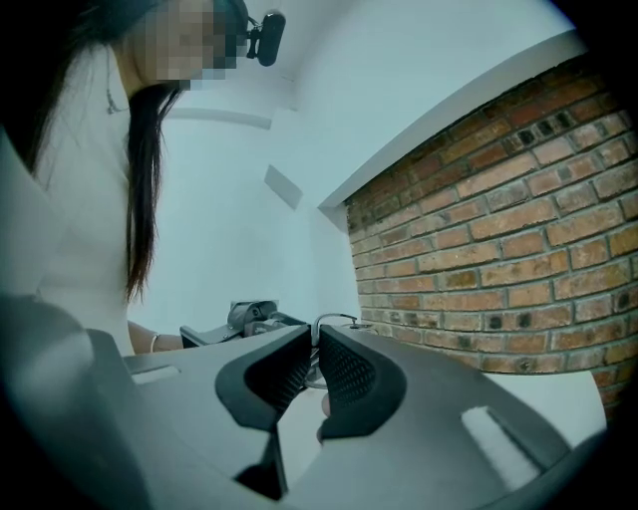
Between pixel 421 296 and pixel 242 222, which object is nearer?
pixel 421 296

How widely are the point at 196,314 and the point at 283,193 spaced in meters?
0.646

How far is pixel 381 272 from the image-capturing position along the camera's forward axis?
56.6cm

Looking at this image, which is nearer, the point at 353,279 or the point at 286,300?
the point at 286,300

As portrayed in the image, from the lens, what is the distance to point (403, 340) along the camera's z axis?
454mm

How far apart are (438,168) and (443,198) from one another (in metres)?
0.101

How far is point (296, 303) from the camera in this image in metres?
0.600

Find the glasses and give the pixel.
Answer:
[318,326]

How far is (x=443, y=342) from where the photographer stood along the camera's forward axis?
33.1 cm

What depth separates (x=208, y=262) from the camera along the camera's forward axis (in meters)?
0.522

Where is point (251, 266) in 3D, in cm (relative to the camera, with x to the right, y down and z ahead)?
(-27.2, 5.5, 57.6)

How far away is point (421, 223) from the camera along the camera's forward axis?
16.67 inches

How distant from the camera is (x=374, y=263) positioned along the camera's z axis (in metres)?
0.598

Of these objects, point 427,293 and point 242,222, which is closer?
point 427,293

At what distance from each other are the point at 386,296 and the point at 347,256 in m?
0.263

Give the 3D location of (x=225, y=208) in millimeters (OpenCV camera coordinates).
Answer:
(-410, -195, 586)

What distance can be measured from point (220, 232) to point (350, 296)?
2.095ft

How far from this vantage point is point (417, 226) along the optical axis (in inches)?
17.15
